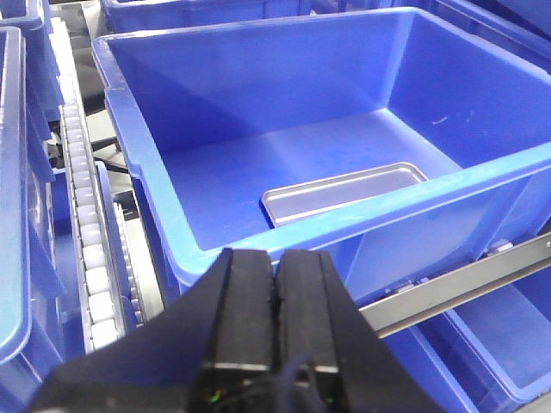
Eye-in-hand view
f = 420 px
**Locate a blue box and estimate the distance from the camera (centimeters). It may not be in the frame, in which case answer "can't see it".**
(154, 163), 32 centimetres

